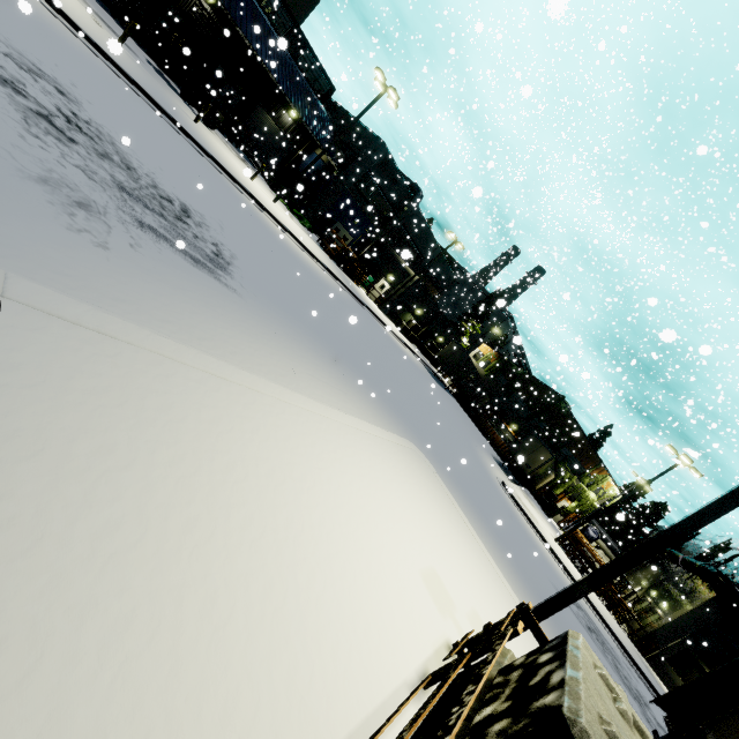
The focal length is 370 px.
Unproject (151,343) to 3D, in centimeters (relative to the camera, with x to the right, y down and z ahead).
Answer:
(-249, -30, 422)

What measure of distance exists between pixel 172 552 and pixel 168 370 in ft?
6.93

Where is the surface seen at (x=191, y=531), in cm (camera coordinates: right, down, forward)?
(-147, 134, 305)

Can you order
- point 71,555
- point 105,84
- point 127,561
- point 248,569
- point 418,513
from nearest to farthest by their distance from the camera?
point 71,555 < point 127,561 < point 248,569 < point 418,513 < point 105,84

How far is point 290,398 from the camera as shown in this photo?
625 centimetres

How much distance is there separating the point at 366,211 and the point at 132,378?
124 feet

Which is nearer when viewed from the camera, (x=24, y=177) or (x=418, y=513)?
(x=24, y=177)

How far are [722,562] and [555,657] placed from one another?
36311 millimetres

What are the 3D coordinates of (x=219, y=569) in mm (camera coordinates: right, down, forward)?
(-1232, 1651, 3045)

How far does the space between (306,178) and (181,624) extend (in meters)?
40.8

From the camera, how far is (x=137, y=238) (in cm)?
635

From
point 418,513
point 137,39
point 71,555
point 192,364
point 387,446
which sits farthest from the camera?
point 137,39

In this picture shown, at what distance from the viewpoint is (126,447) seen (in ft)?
10.2

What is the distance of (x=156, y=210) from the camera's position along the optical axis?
7.85 m

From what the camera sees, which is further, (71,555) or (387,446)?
(387,446)

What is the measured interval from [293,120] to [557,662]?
4248cm

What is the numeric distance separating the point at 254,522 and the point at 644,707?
19988 mm

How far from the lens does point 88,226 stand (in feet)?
17.5

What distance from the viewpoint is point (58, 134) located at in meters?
6.52

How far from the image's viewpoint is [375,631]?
13.5ft

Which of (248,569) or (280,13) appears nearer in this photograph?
(248,569)

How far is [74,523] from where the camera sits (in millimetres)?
2414

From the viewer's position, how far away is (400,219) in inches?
1534
